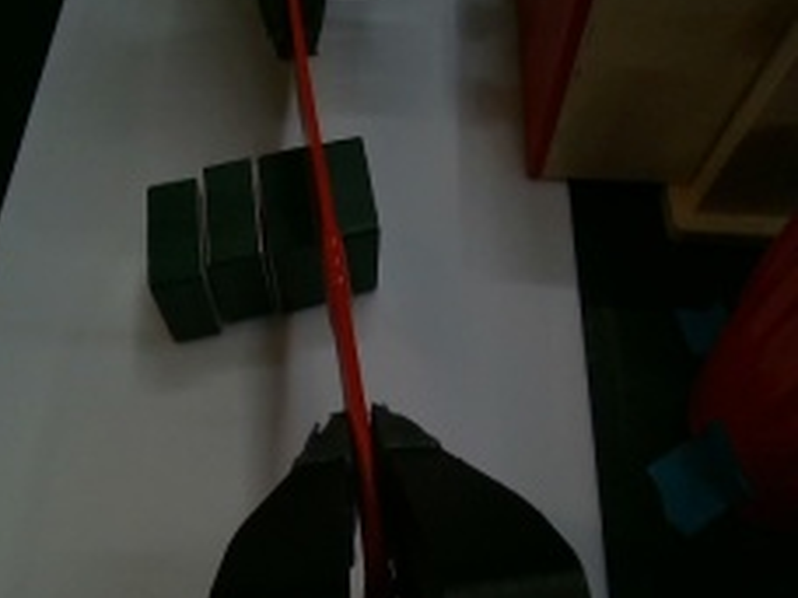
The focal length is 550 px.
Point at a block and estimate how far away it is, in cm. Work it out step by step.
Position in the image: (176, 253)
Edges: (149, 266), (205, 257)
Apparent size = √((205 − 149)² + (266 − 257)²) = 57 px
Real size ≈ 2.1 cm
Depth = focal length × real size ÷ apparent size = 550 × 2.1 ÷ 57 = 20.3 cm
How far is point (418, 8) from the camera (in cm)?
31.1
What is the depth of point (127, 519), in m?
0.218
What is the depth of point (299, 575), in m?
0.076
